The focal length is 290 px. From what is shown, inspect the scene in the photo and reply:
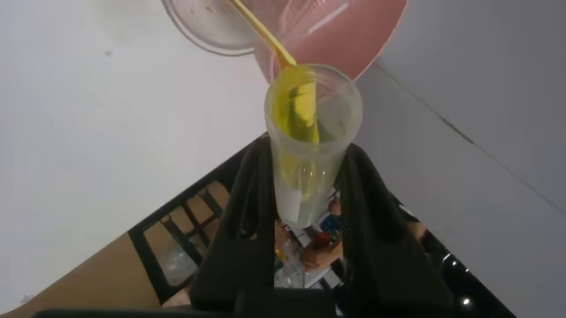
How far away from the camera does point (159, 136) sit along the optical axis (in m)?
0.288

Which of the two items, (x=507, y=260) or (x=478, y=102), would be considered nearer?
(x=478, y=102)

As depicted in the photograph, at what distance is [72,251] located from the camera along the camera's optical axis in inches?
13.30

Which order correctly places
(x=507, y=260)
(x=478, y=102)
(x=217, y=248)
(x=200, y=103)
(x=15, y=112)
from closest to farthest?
(x=217, y=248), (x=15, y=112), (x=200, y=103), (x=478, y=102), (x=507, y=260)

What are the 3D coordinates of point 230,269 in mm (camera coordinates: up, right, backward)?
(-28, -13, -75)

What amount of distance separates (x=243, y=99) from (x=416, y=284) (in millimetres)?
285

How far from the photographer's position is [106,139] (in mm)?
252

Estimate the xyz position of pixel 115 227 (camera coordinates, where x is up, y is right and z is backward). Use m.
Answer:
(-0.081, -0.206, -0.355)

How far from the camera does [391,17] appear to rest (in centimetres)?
26.3

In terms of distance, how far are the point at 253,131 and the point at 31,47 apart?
0.246 meters

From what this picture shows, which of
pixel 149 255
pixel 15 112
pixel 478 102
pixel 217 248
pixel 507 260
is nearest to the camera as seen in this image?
pixel 217 248

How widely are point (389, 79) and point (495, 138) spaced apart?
163mm

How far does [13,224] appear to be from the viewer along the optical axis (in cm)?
25.8

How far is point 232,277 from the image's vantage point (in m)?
0.074

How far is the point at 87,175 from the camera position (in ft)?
0.880

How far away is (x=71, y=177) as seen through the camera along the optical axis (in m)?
0.258

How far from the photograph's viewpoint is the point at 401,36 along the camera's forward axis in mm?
363

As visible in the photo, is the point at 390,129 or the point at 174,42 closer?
the point at 174,42

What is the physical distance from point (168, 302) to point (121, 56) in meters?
0.742

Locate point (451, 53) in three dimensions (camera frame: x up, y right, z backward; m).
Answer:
(0.122, 0.192, -0.320)

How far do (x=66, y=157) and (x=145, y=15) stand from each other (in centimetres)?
13.9

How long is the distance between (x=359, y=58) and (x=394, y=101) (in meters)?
0.186

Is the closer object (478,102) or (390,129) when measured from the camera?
(478,102)
